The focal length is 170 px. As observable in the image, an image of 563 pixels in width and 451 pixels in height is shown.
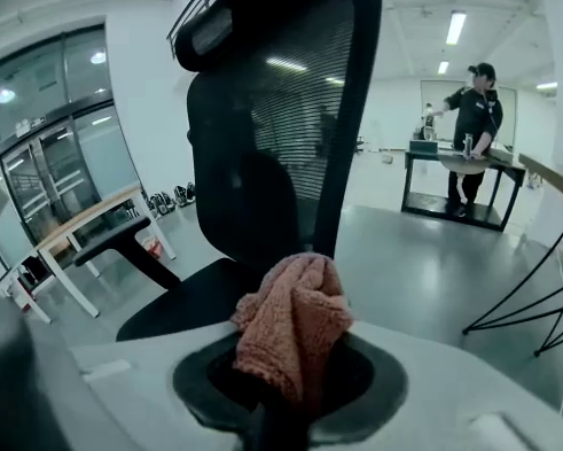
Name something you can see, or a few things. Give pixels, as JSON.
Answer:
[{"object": "cloth", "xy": [292, 323]}]

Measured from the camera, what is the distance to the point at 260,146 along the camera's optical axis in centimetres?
23.8

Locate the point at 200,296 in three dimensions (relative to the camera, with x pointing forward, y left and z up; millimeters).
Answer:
(445, 229, -197)

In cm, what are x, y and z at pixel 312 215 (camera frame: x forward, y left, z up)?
(20.4, -3.7, 1.2)

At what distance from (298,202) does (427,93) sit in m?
6.629

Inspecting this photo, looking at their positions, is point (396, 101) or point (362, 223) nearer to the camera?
point (362, 223)

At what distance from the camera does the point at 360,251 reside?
1.090 metres

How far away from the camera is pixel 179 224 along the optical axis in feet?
7.794

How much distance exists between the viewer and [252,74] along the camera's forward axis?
0.697ft

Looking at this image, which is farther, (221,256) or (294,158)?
(221,256)

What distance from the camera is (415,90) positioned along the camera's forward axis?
3.620 metres

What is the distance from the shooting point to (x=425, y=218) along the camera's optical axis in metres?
1.216

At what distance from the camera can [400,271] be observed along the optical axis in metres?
0.864

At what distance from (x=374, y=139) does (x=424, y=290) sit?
6.018 meters

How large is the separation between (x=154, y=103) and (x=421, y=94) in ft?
22.646

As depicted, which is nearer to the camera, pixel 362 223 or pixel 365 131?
pixel 362 223

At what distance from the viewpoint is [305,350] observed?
7.1cm

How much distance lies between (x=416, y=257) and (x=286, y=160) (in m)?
1.135
